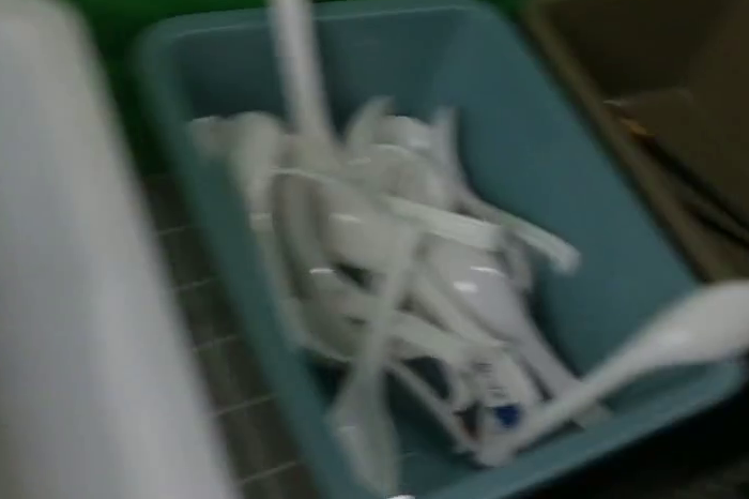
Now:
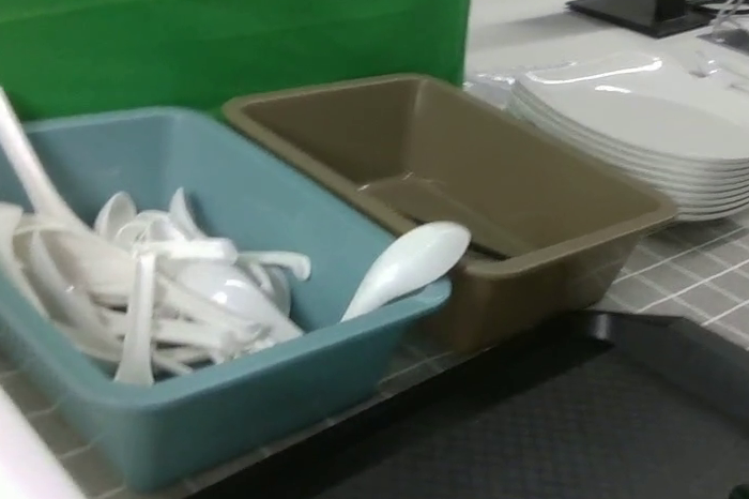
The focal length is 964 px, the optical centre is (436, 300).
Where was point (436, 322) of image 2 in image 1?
hidden
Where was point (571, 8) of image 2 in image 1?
out of view
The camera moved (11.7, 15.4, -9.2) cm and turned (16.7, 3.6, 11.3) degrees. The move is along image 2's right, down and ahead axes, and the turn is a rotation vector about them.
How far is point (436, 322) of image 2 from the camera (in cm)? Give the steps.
In image 1: hidden, so can't triangulate
Depth by eye ≈ 65.2 cm
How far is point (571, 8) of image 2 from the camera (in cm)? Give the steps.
In image 1: out of view, so can't triangulate
Depth by eye ≈ 144.2 cm
